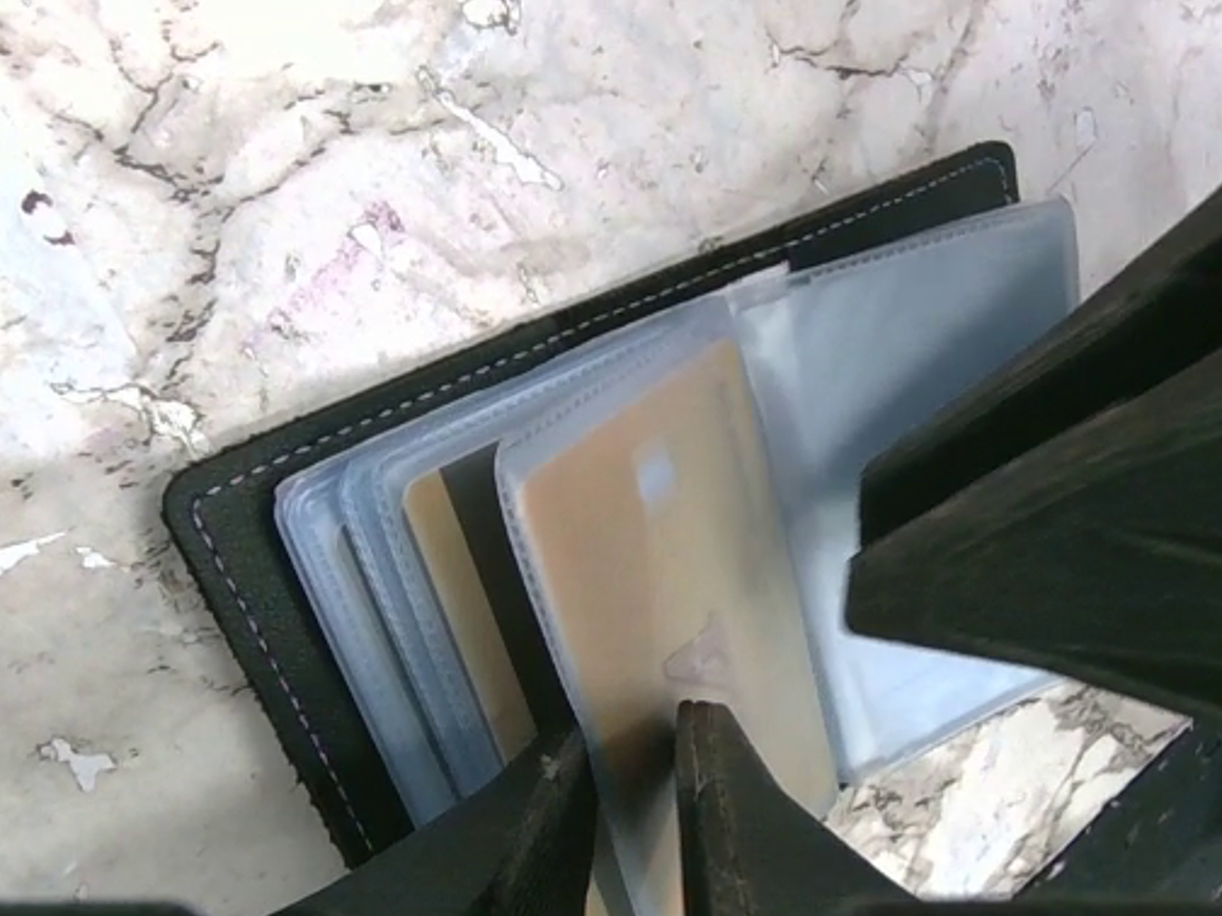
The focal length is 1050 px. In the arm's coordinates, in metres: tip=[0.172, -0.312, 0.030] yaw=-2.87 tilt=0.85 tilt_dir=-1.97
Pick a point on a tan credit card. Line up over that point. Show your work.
Tan credit card: pixel (646, 512)
Where the gripper would land: (626, 717)
Offset right in the picture ≈ 0.005 m
Offset up in the picture ≈ 0.029 m
Picture right, in the arm's axes = (cos(yaw), sin(yaw)) = (cos(-2.87), sin(-2.87)) = (-0.963, -0.268)
Picture up, in the arm's axes = (-sin(yaw), cos(yaw)) = (0.268, -0.963)
Move = offset right × picture right + offset up × picture up = 0.005 × (-0.963, -0.268) + 0.029 × (0.268, -0.963) = (0.003, -0.029) m
Goal = tip + move = (0.172, -0.312) + (0.003, -0.029) = (0.175, -0.341) m
Length of the move = √(0.003² + (-0.029)²) = 0.029 m
Lined up already (within 0.02 m)? 0.029 ≥ 0.02, so no
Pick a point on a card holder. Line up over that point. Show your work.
Card holder: pixel (219, 495)
Where the gripper would land: (626, 717)
Offset right in the picture ≈ -0.049 m
Offset up in the picture ≈ 0.036 m
Picture right, in the arm's axes = (cos(yaw), sin(yaw)) = (cos(-2.87), sin(-2.87)) = (-0.963, -0.268)
Picture up, in the arm's axes = (-sin(yaw), cos(yaw)) = (0.268, -0.963)
Move = offset right × picture right + offset up × picture up = -0.049 × (-0.963, -0.268) + 0.036 × (0.268, -0.963) = (0.057, -0.022) m
Goal = tip + move = (0.172, -0.312) + (0.057, -0.022) = (0.229, -0.334) m
Length of the move = √(0.057² + (-0.022)²) = 0.061 m
Lined up already (within 0.02 m)? 0.061 ≥ 0.02, so no
